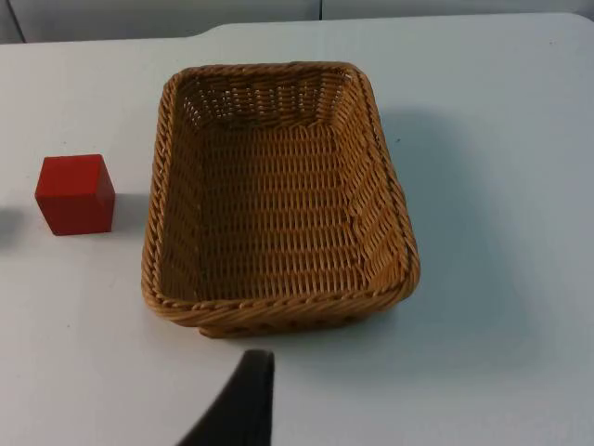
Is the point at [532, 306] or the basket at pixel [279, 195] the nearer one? The point at [532, 306]
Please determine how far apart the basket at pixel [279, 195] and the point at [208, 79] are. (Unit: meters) ~0.141 metres
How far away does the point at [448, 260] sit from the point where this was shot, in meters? ~0.499 metres
